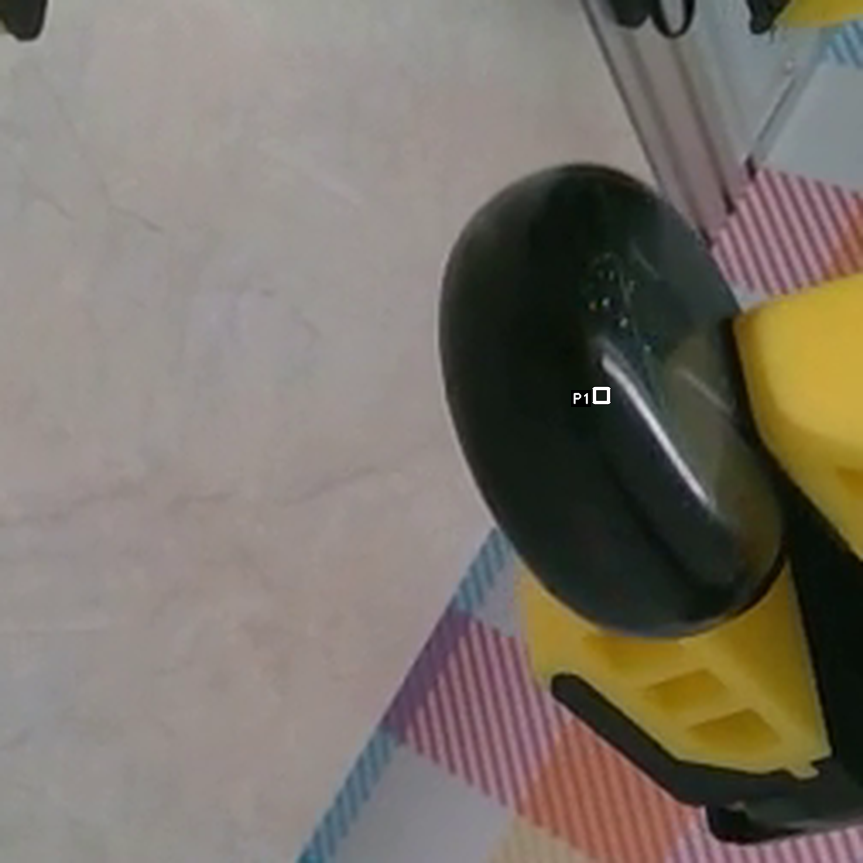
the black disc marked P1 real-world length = 46 mm
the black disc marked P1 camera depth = 117 mm
